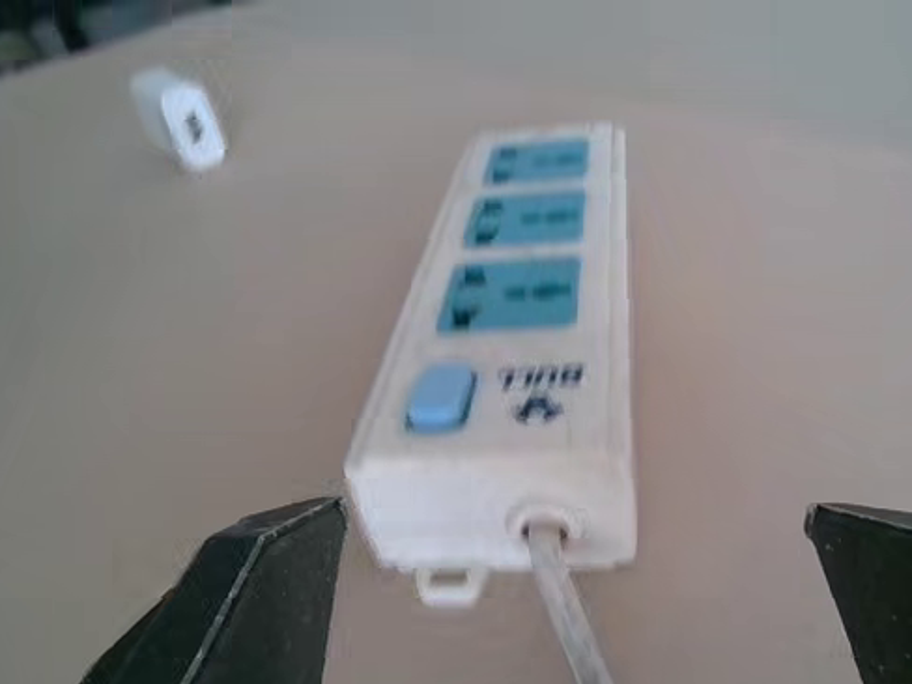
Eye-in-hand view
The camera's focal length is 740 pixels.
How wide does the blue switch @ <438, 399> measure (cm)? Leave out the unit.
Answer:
1.4
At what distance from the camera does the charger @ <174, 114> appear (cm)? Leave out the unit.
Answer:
35.0
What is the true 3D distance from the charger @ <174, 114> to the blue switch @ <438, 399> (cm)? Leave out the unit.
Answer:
28.4
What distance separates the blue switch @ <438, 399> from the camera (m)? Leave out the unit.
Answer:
0.159
